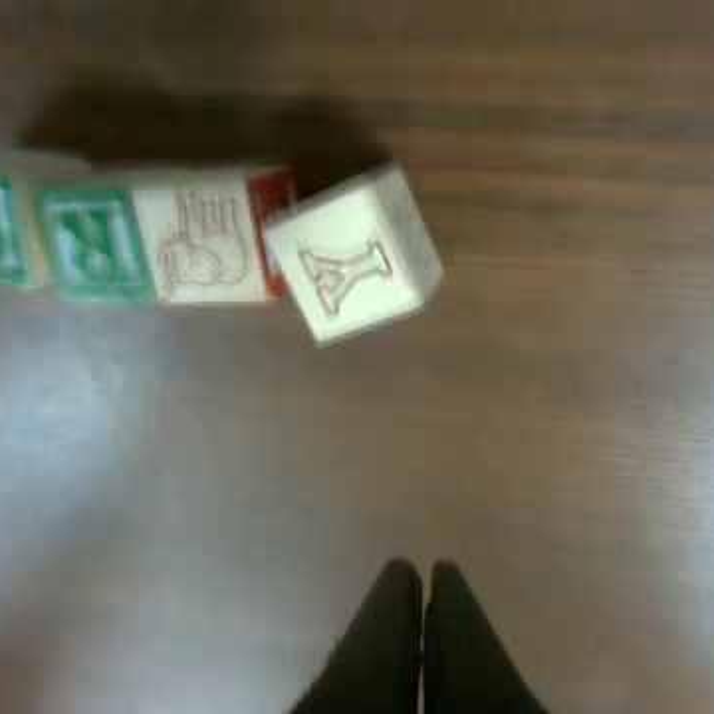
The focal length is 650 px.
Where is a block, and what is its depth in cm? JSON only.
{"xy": [352, 246], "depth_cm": 14.2}
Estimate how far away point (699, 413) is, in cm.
16.9
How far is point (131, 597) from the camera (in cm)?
25.5
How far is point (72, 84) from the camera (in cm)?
17.4
